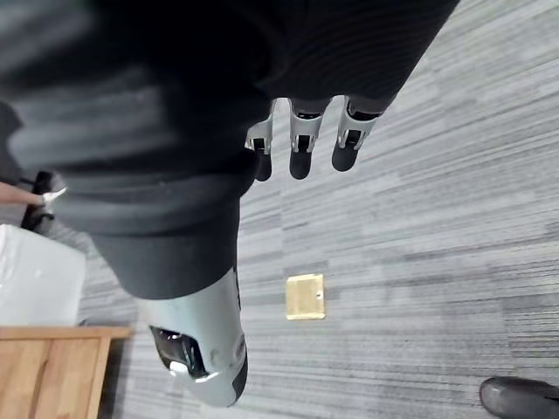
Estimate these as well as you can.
Input: 4 cm — is the surface at column 351, row 78 closer than that to the camera?
Output: no
Input: How far off is the surface at column 277, row 264 from whoever took this picture? Measure in centimeters.
Output: approx. 82.4 cm
Input: The surface at column 274, row 34 vs the surface at column 494, row 140: is the first one farther from the camera?
Output: no
